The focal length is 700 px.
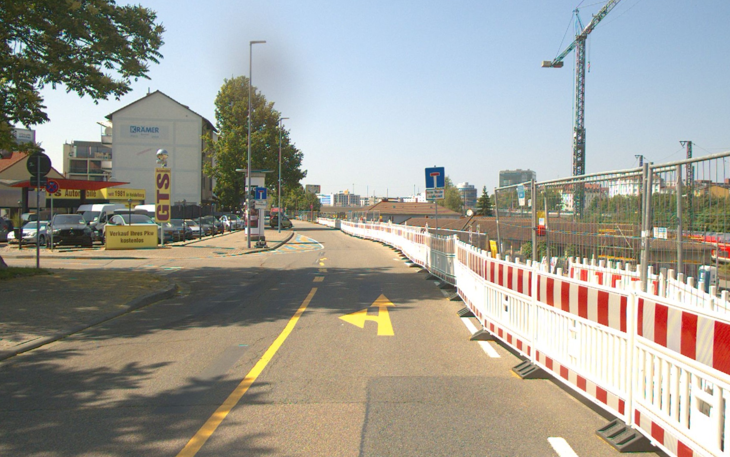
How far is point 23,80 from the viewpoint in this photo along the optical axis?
57.7ft

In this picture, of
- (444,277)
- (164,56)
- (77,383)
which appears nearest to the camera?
(77,383)

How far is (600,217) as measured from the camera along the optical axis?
7536 mm

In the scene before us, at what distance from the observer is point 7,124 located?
18.5m

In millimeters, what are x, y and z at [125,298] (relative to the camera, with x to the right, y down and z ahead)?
(-4583, 1284, 13569)

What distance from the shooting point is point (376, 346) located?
869 cm

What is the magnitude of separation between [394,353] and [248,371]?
1.76 m

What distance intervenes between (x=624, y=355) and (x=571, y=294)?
3.42ft

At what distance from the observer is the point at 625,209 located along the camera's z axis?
6.64m

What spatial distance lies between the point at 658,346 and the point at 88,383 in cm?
543

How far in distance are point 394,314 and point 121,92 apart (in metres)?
11.3

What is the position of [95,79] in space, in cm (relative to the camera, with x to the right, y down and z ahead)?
(-697, -366, 1826)

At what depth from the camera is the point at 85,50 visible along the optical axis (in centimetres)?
1881

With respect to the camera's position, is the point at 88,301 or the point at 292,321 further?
the point at 88,301

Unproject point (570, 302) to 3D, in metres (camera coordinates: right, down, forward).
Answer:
(1.85, 0.63, 6.20)

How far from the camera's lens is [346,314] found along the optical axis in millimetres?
11380

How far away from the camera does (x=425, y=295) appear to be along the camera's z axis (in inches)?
553

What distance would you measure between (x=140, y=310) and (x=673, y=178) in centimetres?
1012

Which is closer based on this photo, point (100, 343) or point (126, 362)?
point (126, 362)

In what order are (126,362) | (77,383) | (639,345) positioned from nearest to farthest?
(639,345)
(77,383)
(126,362)

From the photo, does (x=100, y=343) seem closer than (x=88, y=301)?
Yes

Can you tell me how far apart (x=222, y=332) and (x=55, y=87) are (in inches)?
523

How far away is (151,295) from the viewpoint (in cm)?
1407
